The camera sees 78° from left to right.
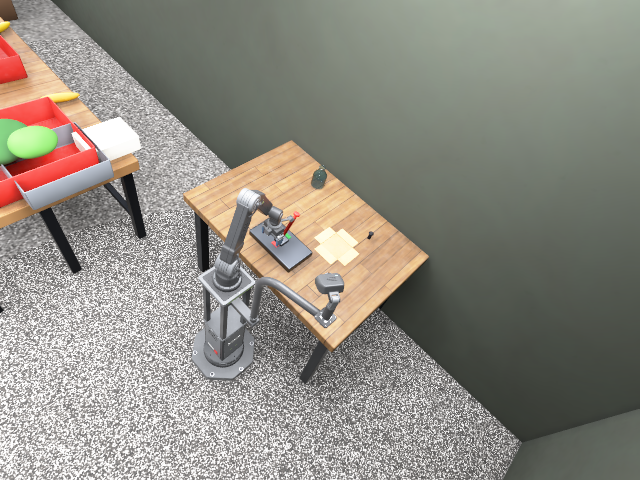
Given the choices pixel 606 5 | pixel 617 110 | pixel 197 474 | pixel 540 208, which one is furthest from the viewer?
pixel 197 474

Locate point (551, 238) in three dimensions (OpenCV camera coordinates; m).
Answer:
(1.029, -0.007, 1.756)

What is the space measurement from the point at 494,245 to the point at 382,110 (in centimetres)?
89.1

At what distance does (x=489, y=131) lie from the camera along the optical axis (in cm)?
170.9

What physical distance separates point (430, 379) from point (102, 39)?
4.37 metres

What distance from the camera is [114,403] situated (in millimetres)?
2233

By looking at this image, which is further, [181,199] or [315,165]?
[181,199]

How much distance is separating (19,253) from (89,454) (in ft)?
4.64

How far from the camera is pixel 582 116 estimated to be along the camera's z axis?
1.44 metres

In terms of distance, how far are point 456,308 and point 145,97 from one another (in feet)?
11.06

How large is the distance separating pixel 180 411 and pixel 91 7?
12.501ft

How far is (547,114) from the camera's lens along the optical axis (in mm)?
1519

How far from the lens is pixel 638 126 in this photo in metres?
1.34

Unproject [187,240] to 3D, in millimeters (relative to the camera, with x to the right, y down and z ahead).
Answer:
(-992, 4, 2957)

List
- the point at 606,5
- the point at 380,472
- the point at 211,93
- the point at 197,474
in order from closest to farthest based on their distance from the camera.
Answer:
the point at 606,5
the point at 197,474
the point at 380,472
the point at 211,93

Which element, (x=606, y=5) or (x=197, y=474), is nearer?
(x=606, y=5)

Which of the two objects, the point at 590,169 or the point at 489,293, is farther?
the point at 489,293

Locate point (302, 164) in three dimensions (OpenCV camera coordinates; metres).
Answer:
(-0.114, -0.490, 2.563)

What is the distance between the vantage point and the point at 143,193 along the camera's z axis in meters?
3.12

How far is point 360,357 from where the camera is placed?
2.70 meters

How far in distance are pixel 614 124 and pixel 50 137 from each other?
2.46 meters

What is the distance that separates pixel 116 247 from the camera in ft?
9.19

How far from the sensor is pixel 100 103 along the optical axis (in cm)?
361.1
